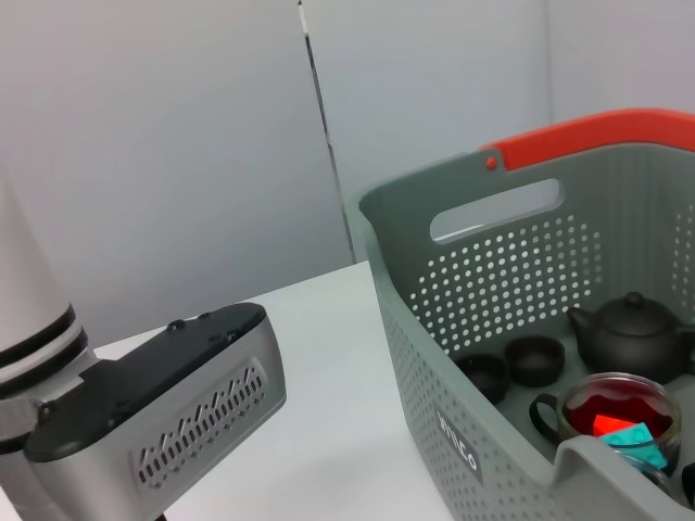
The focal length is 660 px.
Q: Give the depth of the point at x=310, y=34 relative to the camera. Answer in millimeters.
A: 749 millimeters
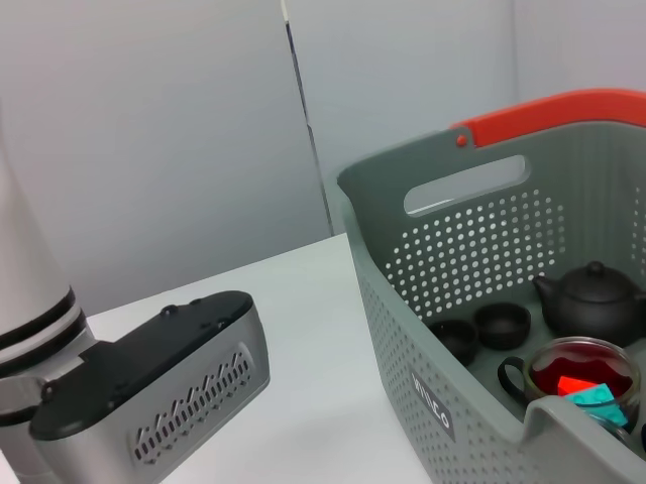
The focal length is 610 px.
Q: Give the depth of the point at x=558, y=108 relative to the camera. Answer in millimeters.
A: 495 millimeters
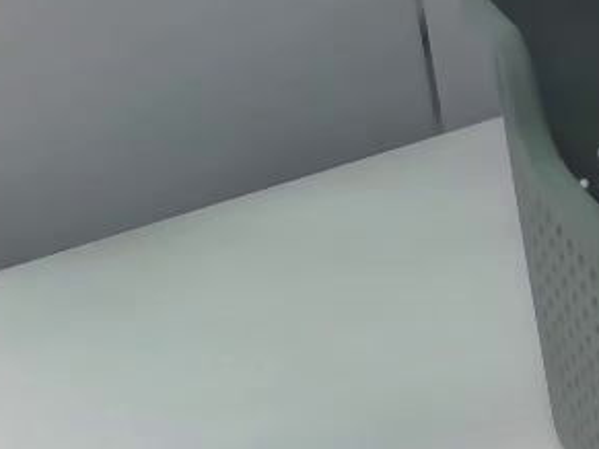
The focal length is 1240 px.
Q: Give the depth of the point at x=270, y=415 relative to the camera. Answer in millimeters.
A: 566 millimeters
